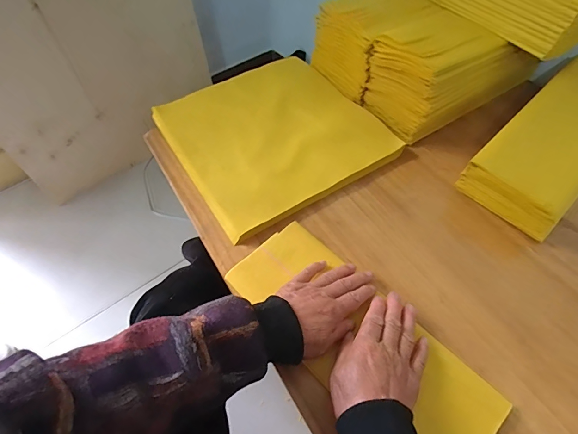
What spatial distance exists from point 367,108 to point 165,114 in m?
0.35

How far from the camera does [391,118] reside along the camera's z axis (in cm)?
57.8

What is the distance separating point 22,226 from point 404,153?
1.05 m

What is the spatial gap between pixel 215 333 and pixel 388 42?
44.8 cm

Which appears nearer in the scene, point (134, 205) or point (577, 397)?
point (577, 397)

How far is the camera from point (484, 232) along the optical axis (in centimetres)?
48.6

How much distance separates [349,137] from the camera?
1.862 ft

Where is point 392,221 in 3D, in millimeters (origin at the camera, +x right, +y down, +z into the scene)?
(146, 7, 499)

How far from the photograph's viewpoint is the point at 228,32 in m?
1.17

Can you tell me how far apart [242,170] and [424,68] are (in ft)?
0.95

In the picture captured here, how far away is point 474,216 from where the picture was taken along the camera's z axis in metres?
0.50

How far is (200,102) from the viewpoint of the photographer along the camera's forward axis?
0.61m

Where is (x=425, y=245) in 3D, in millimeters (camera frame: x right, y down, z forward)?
(183, 38, 478)

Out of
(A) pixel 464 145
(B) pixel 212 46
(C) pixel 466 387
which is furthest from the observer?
(B) pixel 212 46

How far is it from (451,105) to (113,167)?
0.96 metres

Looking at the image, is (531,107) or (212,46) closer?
(531,107)

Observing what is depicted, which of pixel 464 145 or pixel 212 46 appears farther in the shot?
pixel 212 46

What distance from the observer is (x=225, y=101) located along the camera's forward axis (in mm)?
608

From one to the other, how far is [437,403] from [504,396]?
7.2 cm

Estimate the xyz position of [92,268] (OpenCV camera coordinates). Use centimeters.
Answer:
(-58.5, 15.4, 105.6)

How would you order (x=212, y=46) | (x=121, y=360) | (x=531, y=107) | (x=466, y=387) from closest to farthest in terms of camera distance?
(x=121, y=360) → (x=466, y=387) → (x=531, y=107) → (x=212, y=46)

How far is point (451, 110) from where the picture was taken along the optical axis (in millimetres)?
566

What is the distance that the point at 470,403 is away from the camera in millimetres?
353
